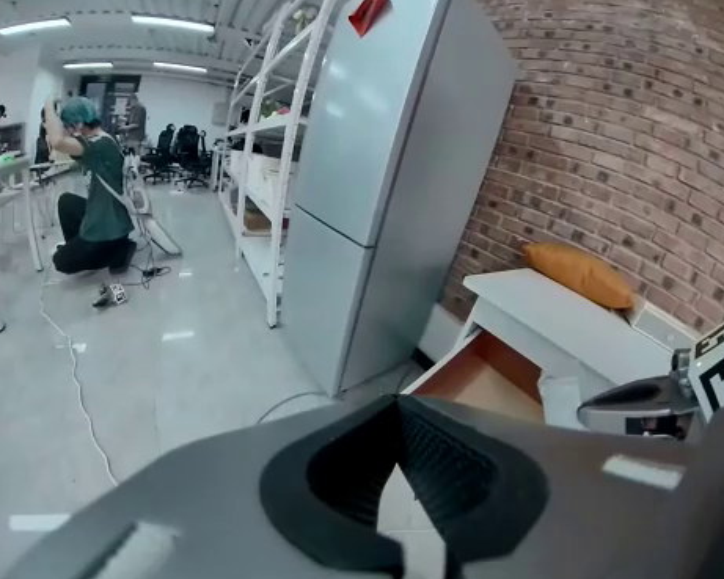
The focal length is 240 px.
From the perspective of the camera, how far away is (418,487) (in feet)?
0.283

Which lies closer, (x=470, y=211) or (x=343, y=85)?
(x=343, y=85)

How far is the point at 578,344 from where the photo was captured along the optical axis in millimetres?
271

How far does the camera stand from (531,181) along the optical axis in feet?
2.339

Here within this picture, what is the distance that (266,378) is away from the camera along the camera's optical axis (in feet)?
3.218

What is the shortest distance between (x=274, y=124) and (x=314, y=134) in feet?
1.350

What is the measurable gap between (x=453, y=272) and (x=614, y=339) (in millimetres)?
776

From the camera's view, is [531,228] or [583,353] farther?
[531,228]

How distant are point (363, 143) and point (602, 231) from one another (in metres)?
0.832

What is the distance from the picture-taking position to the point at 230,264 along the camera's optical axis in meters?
1.744

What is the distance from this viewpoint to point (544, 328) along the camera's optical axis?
291 millimetres

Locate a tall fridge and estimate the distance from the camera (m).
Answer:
[388, 168], 0.525 m

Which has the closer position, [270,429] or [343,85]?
[270,429]

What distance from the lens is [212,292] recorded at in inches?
54.99

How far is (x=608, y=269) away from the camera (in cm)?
46.7

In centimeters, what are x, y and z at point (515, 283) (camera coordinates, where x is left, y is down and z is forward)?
(-35.2, -1.3, 47.1)

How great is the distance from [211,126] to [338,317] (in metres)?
6.506

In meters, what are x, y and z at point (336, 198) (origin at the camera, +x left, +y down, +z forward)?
(0.079, -0.269, 0.676)
